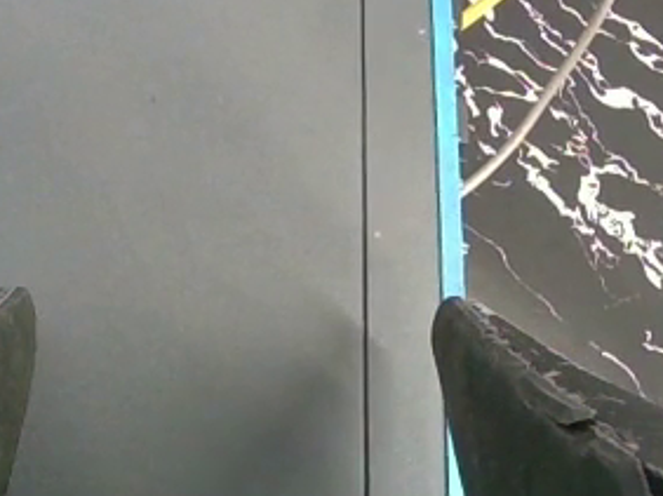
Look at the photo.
How far away does the point at (208, 412) sit from the point where this was shot?
6.2 inches.
How far away does the point at (511, 22) sit from the point where this was shot?
25.0 inches.
How far away does the point at (64, 358) sit from the point where this was shot?
6.0 inches.
How far away does the point at (71, 135) sit from the point where this was shot?
6.4 inches.
How far away does the point at (356, 198) sit from the point where this was shot?
7.0 inches.
